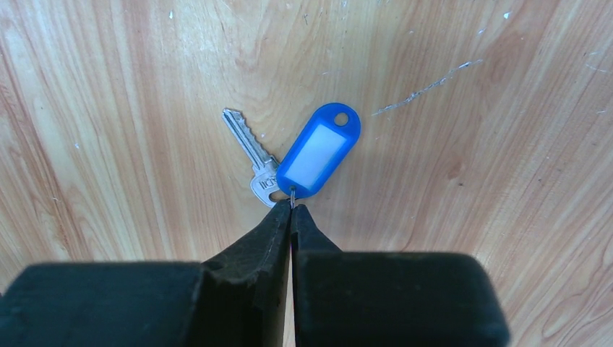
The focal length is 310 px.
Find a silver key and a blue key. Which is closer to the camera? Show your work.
Silver key: at (264, 187), depth ≈ 14.9 cm
Blue key: at (328, 136), depth ≈ 12.8 cm
Compare the depths: 12.8 < 14.9
Closer to the camera: blue key
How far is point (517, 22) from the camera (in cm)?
10.9
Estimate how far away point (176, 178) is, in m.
0.15
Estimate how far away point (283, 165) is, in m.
0.14
